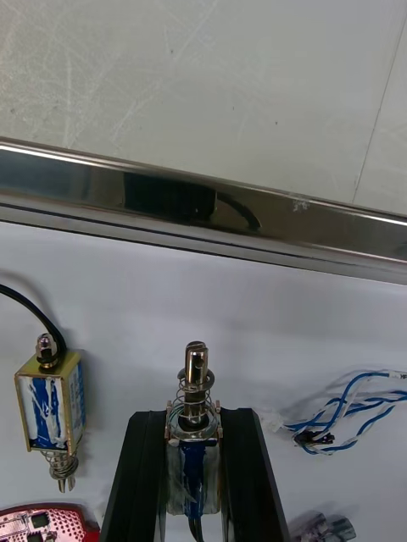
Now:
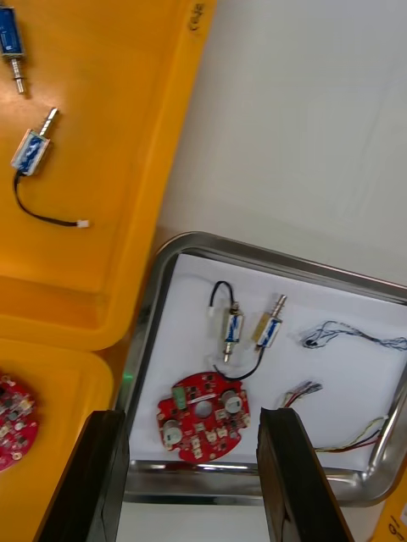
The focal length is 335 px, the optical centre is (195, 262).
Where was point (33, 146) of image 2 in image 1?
out of view
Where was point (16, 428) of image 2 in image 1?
out of view
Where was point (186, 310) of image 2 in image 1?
out of view
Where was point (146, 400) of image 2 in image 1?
out of view
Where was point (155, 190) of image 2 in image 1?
out of view
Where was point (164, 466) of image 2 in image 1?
out of view
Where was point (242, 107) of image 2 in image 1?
out of view
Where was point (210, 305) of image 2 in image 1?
out of view
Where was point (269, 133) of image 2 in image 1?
out of view
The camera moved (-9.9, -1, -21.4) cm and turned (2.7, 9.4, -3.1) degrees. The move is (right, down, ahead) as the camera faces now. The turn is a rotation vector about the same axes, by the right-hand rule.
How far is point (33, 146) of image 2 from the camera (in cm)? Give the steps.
Match in image 1: out of view, so can't triangulate
Depth ≈ 23.7 cm
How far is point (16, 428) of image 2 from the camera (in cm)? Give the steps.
Match in image 1: out of view, so can't triangulate
Depth ≈ 27.4 cm
